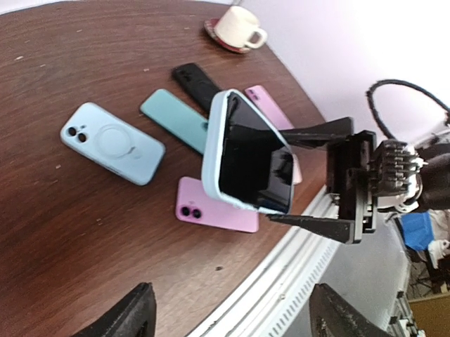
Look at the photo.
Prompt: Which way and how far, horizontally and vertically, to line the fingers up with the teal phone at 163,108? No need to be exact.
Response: Left: 5 inches / up: 1 inch

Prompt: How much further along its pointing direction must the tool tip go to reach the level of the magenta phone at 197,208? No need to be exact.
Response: 9 inches

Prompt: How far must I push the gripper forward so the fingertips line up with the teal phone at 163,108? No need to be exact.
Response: 13 inches

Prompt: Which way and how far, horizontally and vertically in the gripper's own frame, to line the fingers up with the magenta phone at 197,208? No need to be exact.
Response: Left: 2 inches / down: 4 inches

